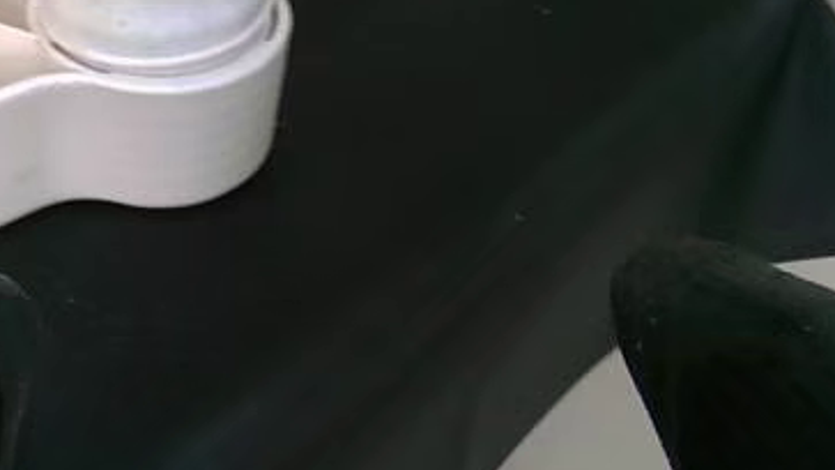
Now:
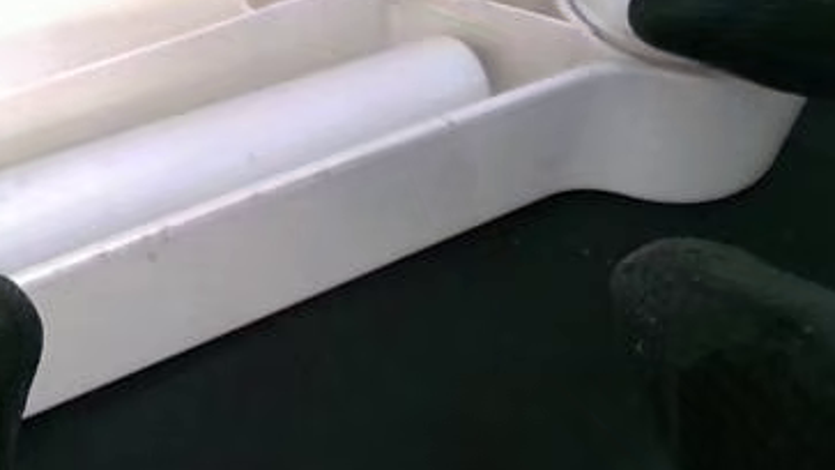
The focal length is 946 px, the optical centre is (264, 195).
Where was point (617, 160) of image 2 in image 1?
[97, 170]
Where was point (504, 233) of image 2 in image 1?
out of view
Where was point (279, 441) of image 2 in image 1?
out of view
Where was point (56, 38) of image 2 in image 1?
out of view
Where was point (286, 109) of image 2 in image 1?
out of view
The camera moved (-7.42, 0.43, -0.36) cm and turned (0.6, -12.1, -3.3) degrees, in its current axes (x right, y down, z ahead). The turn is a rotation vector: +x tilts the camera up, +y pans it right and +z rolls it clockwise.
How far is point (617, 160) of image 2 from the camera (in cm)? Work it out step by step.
In image 1: (97, 170)
Lens distortion: small
Corrected for the turn = (97, 170) rotated by (-0.6, 12.1, 3.3) degrees = (300, 177)
Shift in x = 300 - 617 = -317 px
Pixels from centre = 300 - 264 = 36 px
Depth = (focal length * move right - pixels from centre * move ahead) / shift = (946 * (-7.42) - 36 * (-0.36)) / (-317) = (-7019.32 - (-12.96)) / (-317) = -7006.36 / (-317) = 22.1 cm
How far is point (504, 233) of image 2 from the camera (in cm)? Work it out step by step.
In image 1: out of view, so can't triangulate
Depth by eye ~ 22.4 cm
